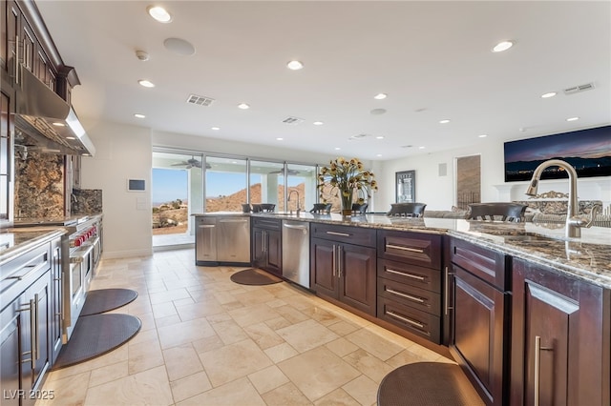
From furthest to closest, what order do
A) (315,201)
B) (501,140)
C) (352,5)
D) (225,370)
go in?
(315,201), (501,140), (352,5), (225,370)

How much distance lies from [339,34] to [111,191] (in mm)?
5176

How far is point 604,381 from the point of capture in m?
0.71

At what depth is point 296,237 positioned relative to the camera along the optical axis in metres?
3.25

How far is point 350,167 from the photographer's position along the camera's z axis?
3096 mm

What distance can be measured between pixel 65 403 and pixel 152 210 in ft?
15.7

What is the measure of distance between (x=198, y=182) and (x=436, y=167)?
24.5 feet

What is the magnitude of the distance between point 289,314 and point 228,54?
2.79 metres

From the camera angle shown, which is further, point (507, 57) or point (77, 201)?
point (77, 201)

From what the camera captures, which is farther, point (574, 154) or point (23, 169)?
point (574, 154)

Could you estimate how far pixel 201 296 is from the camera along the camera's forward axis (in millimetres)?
3049

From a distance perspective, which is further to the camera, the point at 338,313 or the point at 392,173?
the point at 392,173

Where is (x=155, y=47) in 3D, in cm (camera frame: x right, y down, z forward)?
(-153, -158, 264)

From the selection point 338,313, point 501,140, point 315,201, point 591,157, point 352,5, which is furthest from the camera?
point 315,201

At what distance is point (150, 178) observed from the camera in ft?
18.3

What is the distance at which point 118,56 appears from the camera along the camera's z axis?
282cm

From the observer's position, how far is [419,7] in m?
2.11

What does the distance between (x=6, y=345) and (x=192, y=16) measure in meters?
2.47

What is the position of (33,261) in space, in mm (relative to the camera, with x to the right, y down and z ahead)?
(-1408, 304, 1352)

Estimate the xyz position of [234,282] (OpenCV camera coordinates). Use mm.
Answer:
(-976, 1094, 3578)

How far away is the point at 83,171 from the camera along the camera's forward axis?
195 inches

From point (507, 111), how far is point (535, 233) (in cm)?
432

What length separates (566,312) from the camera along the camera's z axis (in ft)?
2.76
